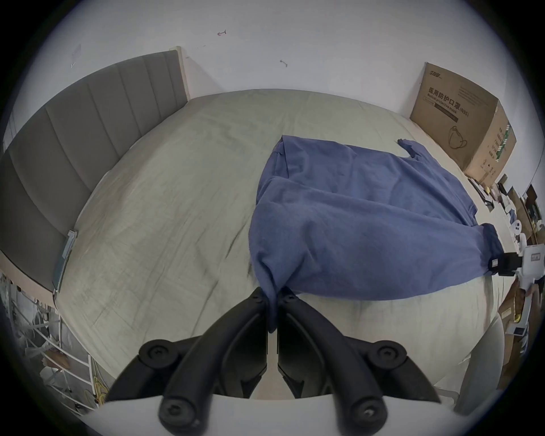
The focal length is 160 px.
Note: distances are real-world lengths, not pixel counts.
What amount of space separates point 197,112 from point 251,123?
315 millimetres

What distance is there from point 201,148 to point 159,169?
10.7 centimetres

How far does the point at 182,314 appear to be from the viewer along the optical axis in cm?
14.0

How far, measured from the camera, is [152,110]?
465 millimetres

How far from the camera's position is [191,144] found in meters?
0.346

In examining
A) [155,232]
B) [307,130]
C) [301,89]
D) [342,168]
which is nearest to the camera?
[155,232]

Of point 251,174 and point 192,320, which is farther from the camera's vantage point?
point 251,174

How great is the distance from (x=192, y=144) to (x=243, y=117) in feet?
0.620

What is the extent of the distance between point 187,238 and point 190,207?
0.184ft

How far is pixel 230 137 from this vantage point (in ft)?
1.152

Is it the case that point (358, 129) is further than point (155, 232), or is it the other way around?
point (358, 129)

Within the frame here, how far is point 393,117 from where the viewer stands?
60.5 cm

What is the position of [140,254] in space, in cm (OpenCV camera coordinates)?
(-19.1, 5.2, 17.9)

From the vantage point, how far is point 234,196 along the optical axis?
0.782ft

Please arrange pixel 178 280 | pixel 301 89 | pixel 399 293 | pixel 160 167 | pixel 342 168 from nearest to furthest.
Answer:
1. pixel 399 293
2. pixel 178 280
3. pixel 342 168
4. pixel 160 167
5. pixel 301 89

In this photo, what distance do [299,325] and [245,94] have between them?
0.926 m

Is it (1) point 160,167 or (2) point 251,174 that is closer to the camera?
(2) point 251,174

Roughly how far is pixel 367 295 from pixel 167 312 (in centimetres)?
21.7

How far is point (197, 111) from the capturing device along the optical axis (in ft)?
1.740

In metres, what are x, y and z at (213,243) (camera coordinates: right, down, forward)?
(-0.074, 0.031, 0.193)

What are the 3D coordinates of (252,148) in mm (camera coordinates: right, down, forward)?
(-43, -146, 316)

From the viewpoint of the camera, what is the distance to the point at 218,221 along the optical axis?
212mm

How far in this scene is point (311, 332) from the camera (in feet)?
0.191
